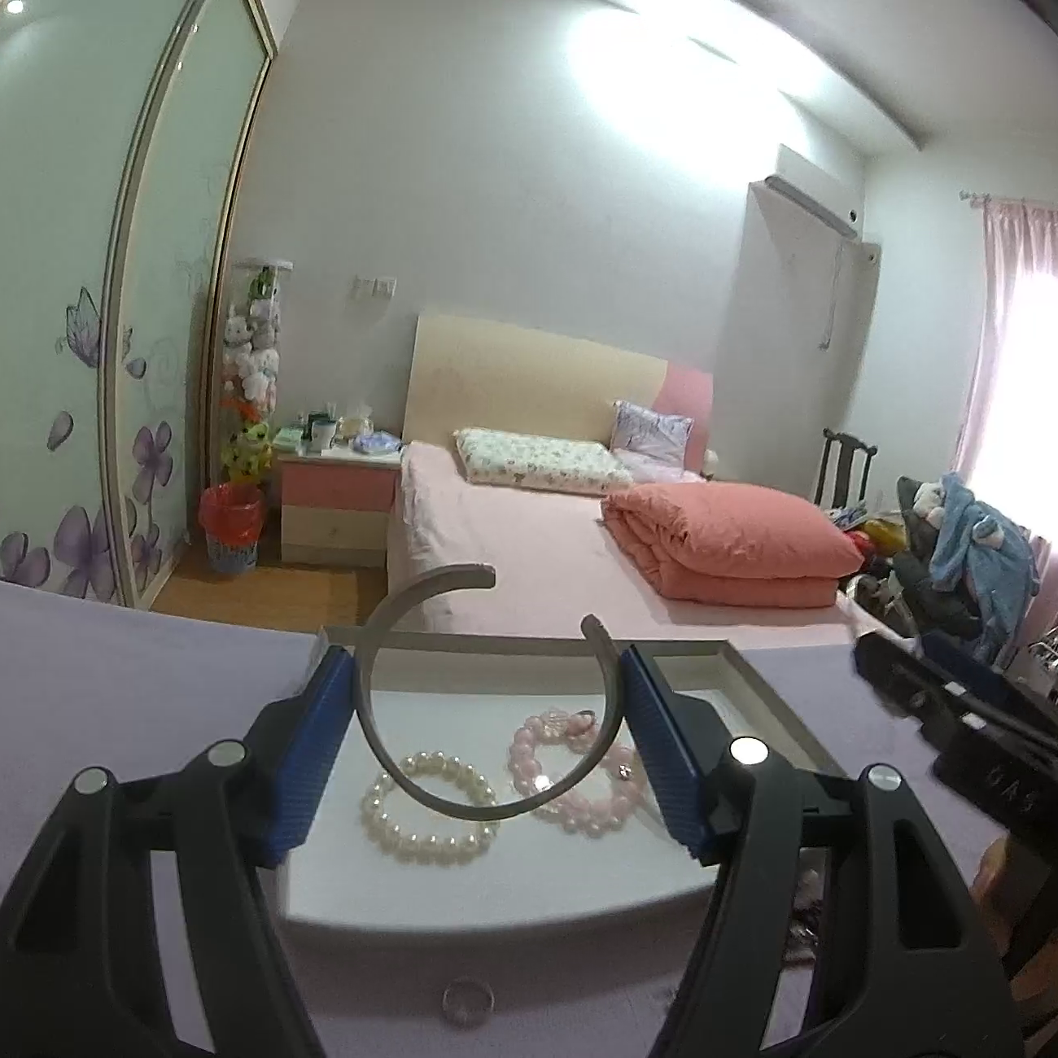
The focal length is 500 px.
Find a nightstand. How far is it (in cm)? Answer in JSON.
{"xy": [338, 494], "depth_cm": 181.7}
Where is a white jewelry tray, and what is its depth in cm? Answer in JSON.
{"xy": [542, 876], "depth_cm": 20.0}
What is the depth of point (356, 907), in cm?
16.6
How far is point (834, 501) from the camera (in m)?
2.22
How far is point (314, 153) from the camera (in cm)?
156.9
